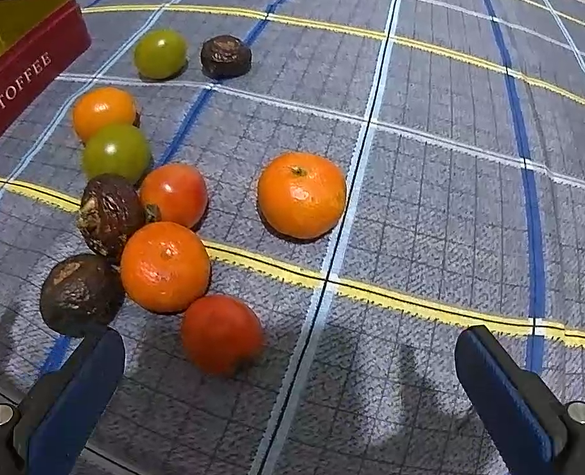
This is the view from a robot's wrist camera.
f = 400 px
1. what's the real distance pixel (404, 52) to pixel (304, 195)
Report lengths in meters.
~0.185 m.
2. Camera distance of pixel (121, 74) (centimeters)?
~25.8 cm.
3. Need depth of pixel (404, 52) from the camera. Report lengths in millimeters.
~274 mm.
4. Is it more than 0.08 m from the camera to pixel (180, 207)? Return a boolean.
True
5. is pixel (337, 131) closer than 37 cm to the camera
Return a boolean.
True
